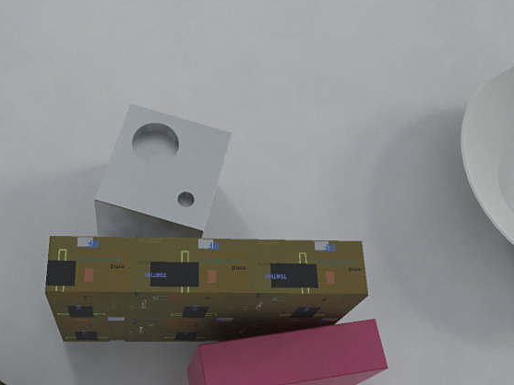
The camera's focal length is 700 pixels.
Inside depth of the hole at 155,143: 1.1 centimetres
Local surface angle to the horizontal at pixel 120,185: 0°
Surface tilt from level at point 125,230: 90°
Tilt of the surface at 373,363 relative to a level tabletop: 0°
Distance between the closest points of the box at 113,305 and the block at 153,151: 1.8 centimetres
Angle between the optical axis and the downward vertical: 26°
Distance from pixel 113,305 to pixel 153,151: 10.9 centimetres
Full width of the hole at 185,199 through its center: 1.0 centimetres
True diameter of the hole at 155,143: 2.9 centimetres
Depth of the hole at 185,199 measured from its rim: 0.8 centimetres
